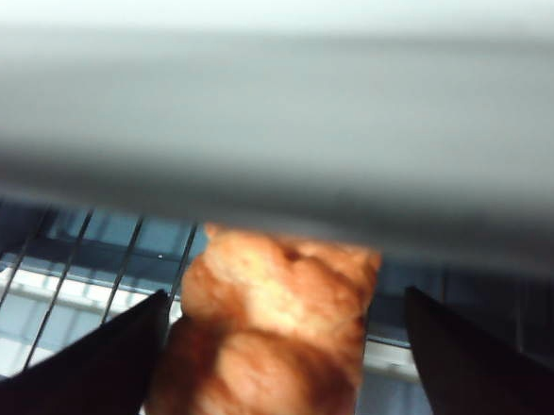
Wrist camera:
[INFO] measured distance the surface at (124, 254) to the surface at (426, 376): 16 centimeters
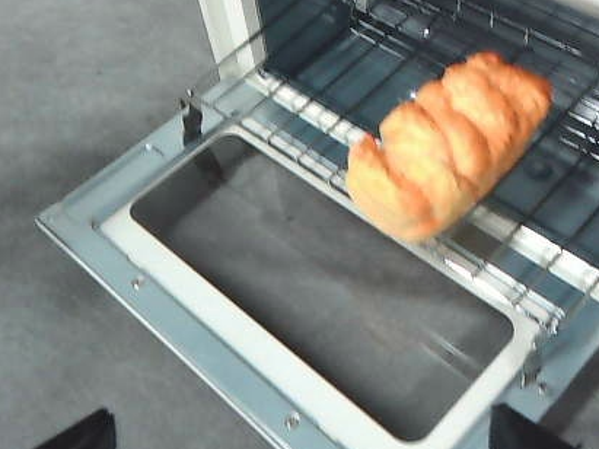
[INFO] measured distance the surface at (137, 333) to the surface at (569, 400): 25 centimeters
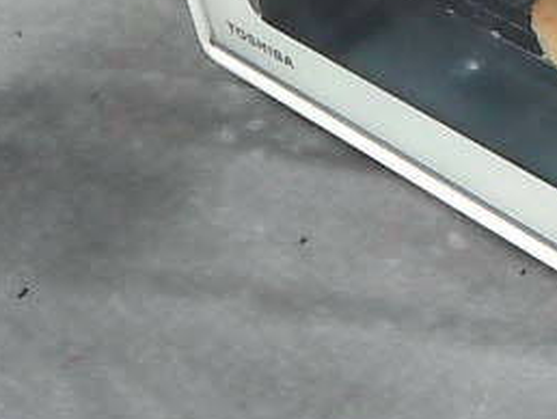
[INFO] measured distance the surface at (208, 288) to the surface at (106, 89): 14 centimeters
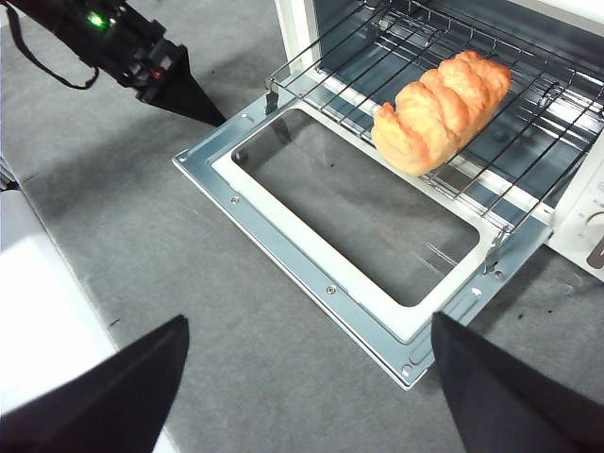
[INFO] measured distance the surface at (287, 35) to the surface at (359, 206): 18 centimeters
